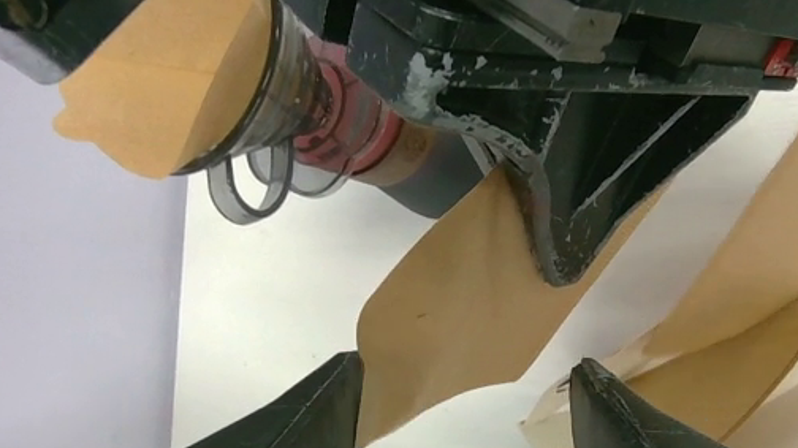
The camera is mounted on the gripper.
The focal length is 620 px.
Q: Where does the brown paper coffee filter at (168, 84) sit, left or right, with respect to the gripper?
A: Left
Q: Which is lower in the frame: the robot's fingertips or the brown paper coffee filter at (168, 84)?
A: The robot's fingertips
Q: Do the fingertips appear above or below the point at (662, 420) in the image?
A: Above
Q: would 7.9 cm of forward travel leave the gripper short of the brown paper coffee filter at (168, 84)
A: Yep
